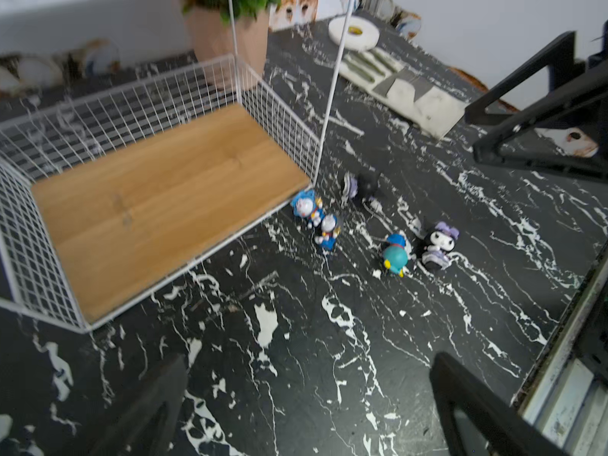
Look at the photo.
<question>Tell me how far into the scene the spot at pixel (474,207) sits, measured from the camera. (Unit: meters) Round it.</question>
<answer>0.40 m.</answer>
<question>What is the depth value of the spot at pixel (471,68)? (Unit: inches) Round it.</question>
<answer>It's about 23 in away.</answer>
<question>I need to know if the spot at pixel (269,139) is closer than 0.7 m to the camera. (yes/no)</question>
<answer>yes</answer>
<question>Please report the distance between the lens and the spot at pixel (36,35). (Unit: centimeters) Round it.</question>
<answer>Somewhere near 38 cm.</answer>
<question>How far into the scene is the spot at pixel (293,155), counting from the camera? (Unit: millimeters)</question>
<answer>398 mm, roughly.</answer>
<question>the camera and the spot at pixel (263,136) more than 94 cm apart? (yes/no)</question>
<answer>no</answer>
